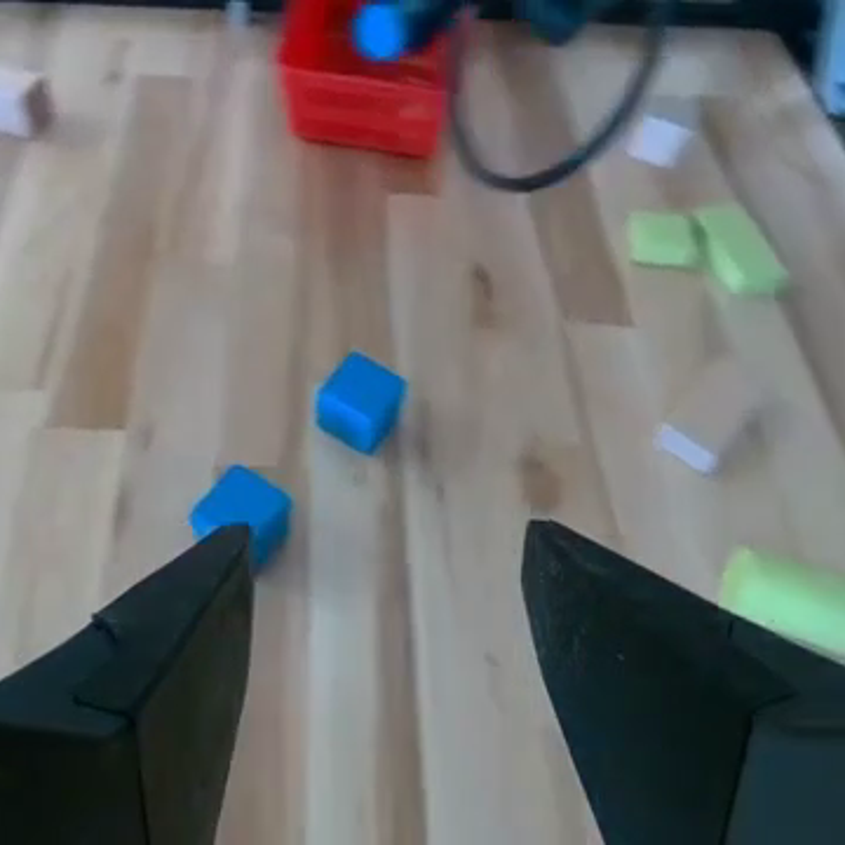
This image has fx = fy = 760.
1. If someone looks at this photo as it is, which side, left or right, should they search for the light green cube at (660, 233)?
right
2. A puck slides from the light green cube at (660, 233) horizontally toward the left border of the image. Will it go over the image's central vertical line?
yes
